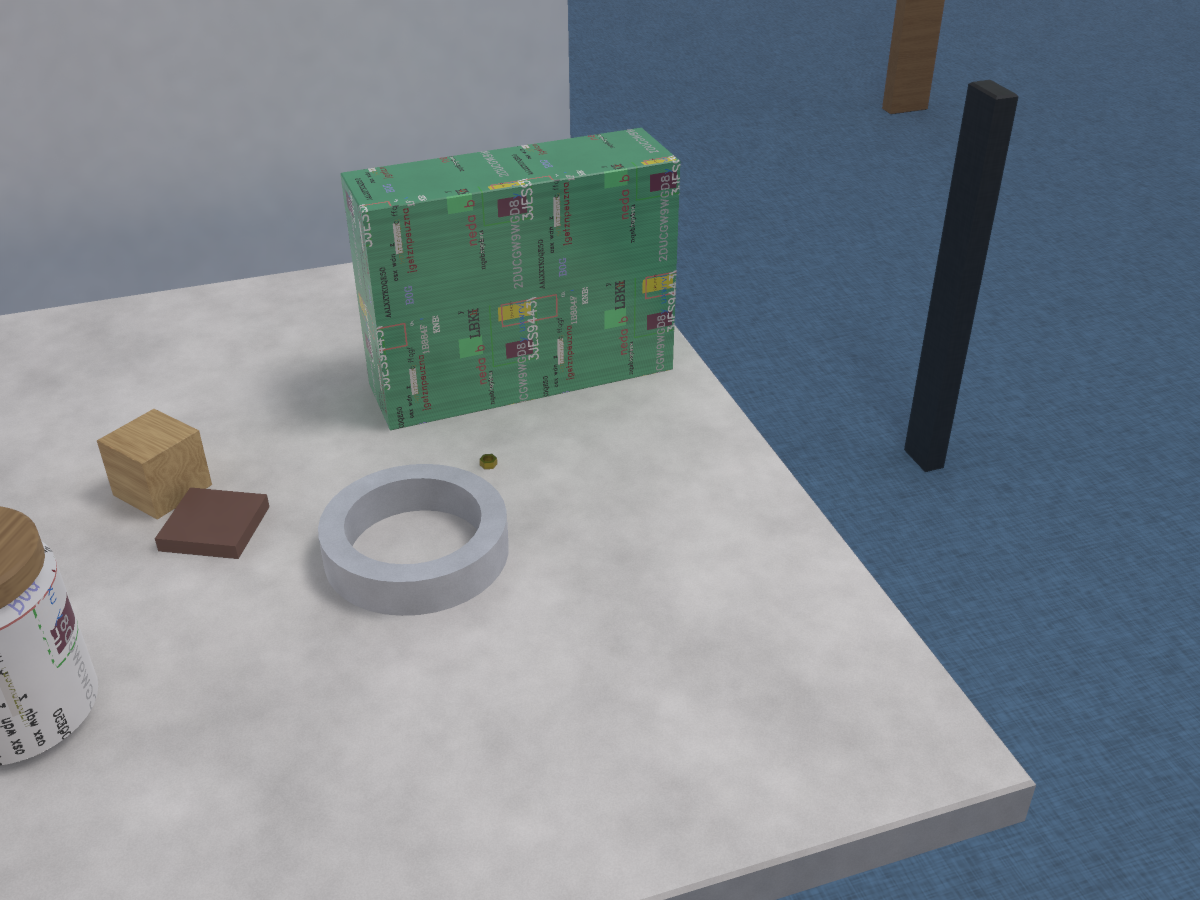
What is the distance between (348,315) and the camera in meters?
0.91

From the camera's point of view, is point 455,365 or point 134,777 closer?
point 134,777

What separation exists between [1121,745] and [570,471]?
133.0cm

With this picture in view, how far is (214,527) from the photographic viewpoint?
689 mm

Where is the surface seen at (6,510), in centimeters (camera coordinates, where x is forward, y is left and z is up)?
(55.1, 27.1, -2.8)

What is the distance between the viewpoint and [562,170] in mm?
740

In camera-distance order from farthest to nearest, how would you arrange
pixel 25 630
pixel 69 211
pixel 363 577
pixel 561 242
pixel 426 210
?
1. pixel 69 211
2. pixel 561 242
3. pixel 426 210
4. pixel 363 577
5. pixel 25 630

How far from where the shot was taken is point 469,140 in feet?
3.51

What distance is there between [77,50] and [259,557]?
48.8cm

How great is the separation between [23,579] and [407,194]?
311 millimetres

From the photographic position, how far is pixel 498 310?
764 mm

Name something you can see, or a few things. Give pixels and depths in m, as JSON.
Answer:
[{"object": "tile", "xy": [212, 523], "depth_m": 0.692}, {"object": "block", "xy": [154, 462], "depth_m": 0.693}]

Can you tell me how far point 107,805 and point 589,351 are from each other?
40.9cm

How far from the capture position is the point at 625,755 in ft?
1.85

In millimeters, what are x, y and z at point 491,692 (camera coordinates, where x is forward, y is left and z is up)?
(598, 54, -120)

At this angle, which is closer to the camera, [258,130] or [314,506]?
[314,506]

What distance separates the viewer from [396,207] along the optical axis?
2.296 ft

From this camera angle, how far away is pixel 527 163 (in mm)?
749
